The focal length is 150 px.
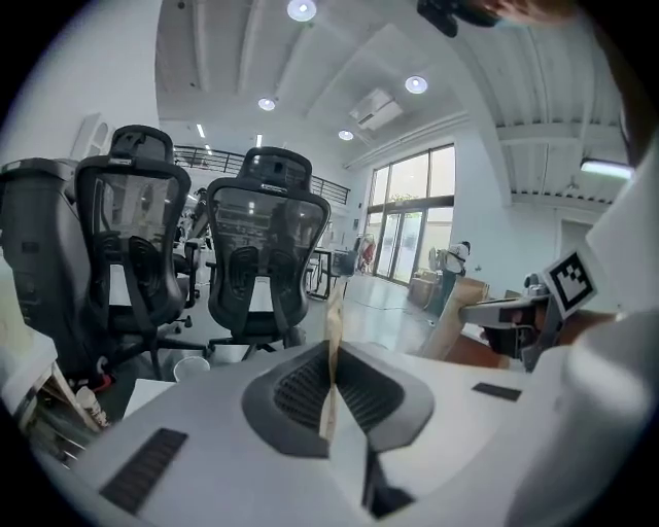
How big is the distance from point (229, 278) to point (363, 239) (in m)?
5.224

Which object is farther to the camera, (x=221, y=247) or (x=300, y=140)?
(x=300, y=140)

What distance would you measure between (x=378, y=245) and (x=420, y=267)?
1777 millimetres

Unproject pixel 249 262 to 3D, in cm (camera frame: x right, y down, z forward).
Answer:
(-36.3, -0.8, 65.4)

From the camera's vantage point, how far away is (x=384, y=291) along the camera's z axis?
3.643 m

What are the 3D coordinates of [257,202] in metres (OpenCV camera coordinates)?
(-0.280, -0.243, 0.546)

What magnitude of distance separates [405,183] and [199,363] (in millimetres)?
5959

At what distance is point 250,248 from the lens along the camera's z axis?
24.77 inches

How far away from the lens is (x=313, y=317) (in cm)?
172.5

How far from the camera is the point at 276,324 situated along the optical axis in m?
0.658

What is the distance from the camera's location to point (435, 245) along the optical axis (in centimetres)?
380.6

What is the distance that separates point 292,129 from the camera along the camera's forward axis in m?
4.429

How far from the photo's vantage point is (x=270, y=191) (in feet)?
1.720

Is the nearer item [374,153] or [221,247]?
[221,247]

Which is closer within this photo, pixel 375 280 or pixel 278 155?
pixel 278 155

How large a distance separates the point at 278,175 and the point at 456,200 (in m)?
4.253

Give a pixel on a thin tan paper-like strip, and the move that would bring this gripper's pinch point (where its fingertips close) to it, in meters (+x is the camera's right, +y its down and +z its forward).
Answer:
[335, 318], offset (-0.005, -0.015, -0.004)

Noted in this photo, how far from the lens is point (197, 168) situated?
12.027 ft
